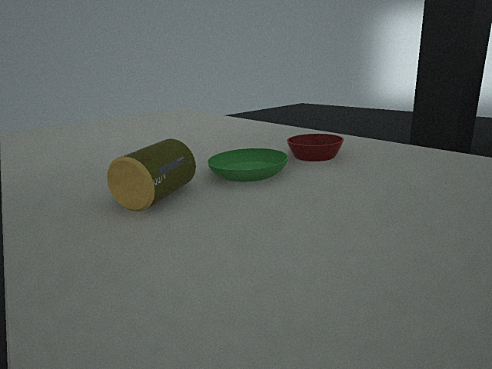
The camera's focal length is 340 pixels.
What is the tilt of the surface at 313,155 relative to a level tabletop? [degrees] 63
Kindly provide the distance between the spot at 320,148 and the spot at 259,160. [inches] 4.4
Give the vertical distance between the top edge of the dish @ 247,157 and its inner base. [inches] 0.8
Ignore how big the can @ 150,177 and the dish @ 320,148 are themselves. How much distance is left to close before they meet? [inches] 7.6
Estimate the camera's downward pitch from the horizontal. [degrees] 20
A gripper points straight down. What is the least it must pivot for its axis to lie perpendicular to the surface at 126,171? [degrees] 90
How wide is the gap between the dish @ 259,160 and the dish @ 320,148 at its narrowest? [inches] 1.2
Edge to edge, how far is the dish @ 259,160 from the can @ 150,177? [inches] 1.2
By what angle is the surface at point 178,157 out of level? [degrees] 59
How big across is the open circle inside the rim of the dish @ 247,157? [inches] 5.1
